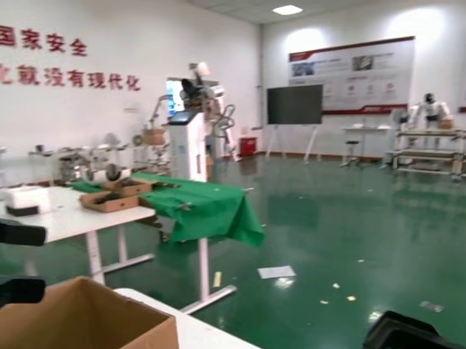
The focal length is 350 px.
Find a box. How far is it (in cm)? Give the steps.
Position in the image: (124, 203)
Edges: (81, 202), (138, 202)
Size in the image = 138 - 81 = 57 px
Physical size ≈ 28.7 cm
Distance = focal length * physical size / size in the image = 350 * 28.7 / 57 = 176.2 cm
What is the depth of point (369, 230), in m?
3.646
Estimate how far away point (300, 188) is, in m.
5.658
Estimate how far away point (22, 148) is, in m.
5.704
